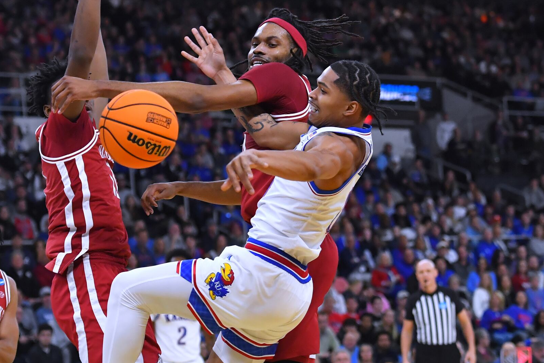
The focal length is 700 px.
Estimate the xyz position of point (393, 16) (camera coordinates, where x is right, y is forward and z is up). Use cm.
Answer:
(379, 2199, 514)

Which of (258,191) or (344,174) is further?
(258,191)

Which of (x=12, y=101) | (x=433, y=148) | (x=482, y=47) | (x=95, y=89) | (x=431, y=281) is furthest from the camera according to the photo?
(x=482, y=47)

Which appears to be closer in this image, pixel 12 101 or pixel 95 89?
pixel 95 89

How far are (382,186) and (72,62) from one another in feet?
41.9

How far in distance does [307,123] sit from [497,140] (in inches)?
641

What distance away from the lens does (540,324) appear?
12220 mm

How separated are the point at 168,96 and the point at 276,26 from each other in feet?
3.91

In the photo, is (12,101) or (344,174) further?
(12,101)

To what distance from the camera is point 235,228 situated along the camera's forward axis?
12570 millimetres

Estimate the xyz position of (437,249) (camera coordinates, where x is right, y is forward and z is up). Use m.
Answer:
(3.18, 13.51, -1.30)

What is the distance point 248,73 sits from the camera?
3928 mm

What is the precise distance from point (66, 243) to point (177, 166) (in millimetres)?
9394

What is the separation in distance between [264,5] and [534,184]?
29.0 feet

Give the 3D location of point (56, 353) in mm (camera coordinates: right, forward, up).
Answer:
(-2649, 8671, -2115)

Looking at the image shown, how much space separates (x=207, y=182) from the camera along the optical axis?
468 cm

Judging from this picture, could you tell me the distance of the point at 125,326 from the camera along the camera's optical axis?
11.9ft

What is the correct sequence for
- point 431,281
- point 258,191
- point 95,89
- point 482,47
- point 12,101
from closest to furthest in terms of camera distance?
point 95,89
point 258,191
point 431,281
point 12,101
point 482,47

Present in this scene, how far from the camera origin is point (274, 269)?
354cm

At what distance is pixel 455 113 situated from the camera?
2038 centimetres

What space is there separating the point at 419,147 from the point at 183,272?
15.9 m

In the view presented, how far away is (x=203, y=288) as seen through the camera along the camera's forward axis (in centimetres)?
359

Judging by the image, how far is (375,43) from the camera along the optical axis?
20.6 meters
